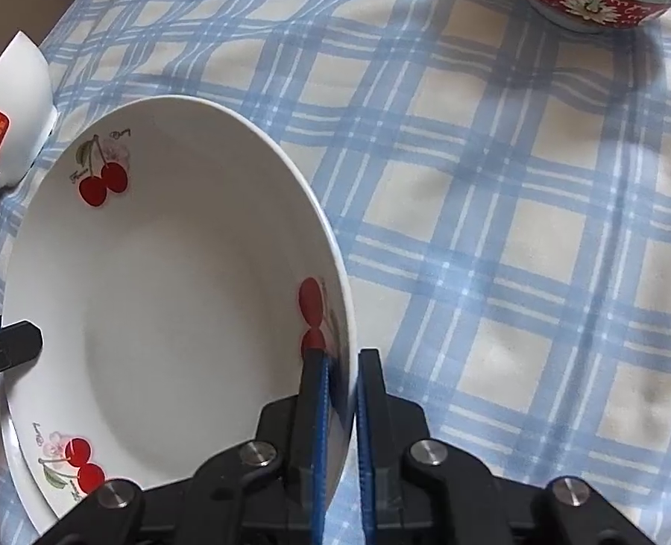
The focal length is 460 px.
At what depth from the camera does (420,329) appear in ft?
0.554

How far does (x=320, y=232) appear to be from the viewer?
127 mm

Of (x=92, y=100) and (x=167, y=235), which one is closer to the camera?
(x=167, y=235)

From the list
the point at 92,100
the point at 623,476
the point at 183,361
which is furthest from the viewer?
the point at 92,100

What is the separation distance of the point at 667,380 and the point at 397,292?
0.111m

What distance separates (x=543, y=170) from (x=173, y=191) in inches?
5.88

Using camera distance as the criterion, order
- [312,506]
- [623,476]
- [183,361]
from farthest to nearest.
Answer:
[183,361] > [623,476] > [312,506]

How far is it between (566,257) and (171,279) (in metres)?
0.154

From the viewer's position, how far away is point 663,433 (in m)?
0.127

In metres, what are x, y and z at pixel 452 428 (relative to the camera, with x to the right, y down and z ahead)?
(0.042, 0.057, 0.156)

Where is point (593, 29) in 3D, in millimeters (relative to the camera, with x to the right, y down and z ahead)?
(126, -116, 174)

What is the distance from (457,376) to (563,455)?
5.0 centimetres

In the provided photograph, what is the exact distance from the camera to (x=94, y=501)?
0.220ft

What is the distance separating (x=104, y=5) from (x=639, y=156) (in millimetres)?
422

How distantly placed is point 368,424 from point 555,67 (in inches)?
7.04

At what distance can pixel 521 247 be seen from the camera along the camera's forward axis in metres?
0.167

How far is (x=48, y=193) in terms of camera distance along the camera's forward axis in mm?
182

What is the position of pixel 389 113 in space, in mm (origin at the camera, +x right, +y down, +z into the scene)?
(23, -69, 191)

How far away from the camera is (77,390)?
0.184 metres

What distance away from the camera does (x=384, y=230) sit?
18.1cm

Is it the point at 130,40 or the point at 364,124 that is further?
the point at 130,40

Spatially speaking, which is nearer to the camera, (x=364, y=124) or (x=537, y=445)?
(x=537, y=445)

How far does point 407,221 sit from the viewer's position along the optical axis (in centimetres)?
18.0
